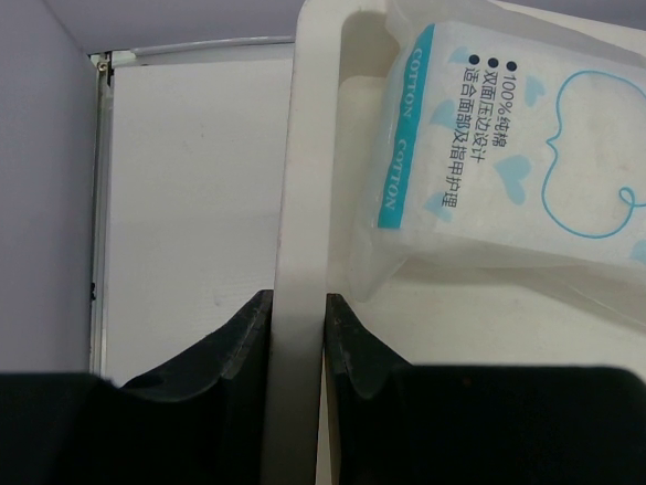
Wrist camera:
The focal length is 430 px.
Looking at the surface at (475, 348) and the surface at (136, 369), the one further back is the surface at (136, 369).
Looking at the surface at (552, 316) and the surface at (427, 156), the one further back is the surface at (552, 316).
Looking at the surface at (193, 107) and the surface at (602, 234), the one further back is the surface at (193, 107).
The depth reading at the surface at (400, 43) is 14.1 centimetres.
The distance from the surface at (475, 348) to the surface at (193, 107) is 39.3 centimetres.
